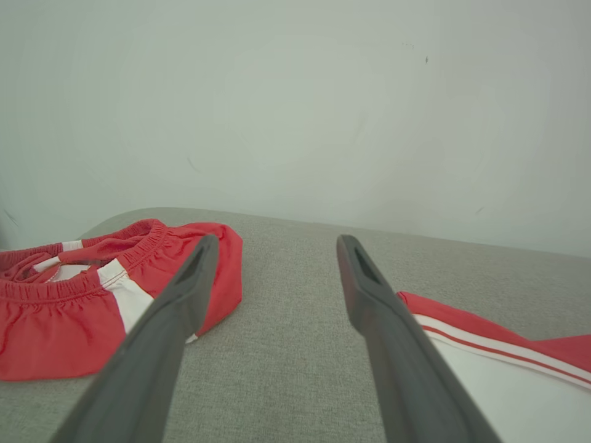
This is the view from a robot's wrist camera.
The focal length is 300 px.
- the surface at 536,72 depth value: 458 millimetres
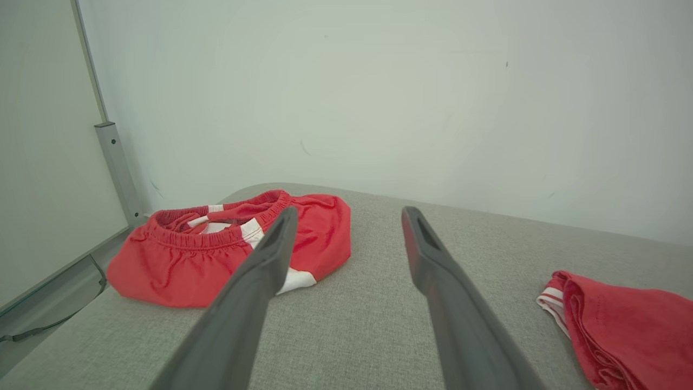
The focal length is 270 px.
- the metal post at 116,167 depth value: 625 millimetres
